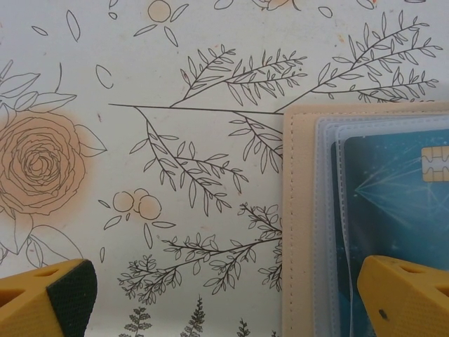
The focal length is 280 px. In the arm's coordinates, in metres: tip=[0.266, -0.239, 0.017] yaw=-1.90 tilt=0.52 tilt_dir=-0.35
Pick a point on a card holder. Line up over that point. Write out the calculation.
Card holder: pixel (299, 275)
Going straight down, the gripper lands at: (226, 262)
Error right in the picture ≈ 0.027 m
Error up in the picture ≈ -0.005 m
Picture right, in the arm's axes = (cos(yaw), sin(yaw)) = (cos(-1.90), sin(-1.90)) = (-0.323, -0.946)
Picture up, in the arm's axes = (-sin(yaw), cos(yaw)) = (0.946, -0.323)
Move = error right × picture right + error up × picture up = 0.027 × (-0.323, -0.946) + (-0.005) × (0.946, -0.323) = (-0.013, -0.024) m
Target = tip + move = (0.266, -0.239) + (-0.013, -0.024) = (0.253, -0.263) m
Distance to move = √((-0.013)² + (-0.024)²) = 0.027 m
Lined up already (within 0.02 m)? 0.027 ≥ 0.02, so no
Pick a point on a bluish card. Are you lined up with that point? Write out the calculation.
Bluish card: pixel (396, 172)
Going straight down, the gripper lands at: (226, 262)
Error right in the picture ≈ 0.058 m
Error up in the picture ≈ 0.032 m
Picture right, in the arm's axes = (cos(yaw), sin(yaw)) = (cos(-1.90), sin(-1.90)) = (-0.323, -0.946)
Picture up, in the arm's axes = (-sin(yaw), cos(yaw)) = (0.946, -0.323)
Move = error right × picture right + error up × picture up = 0.058 × (-0.323, -0.946) + 0.032 × (0.946, -0.323) = (0.012, -0.065) m
Target = tip + move = (0.266, -0.239) + (0.012, -0.065) = (0.278, -0.304) m
Distance to move = √(0.012² + (-0.065)²) = 0.066 m
Lined up (within 0.02 m)? 0.066 ≥ 0.02, so no
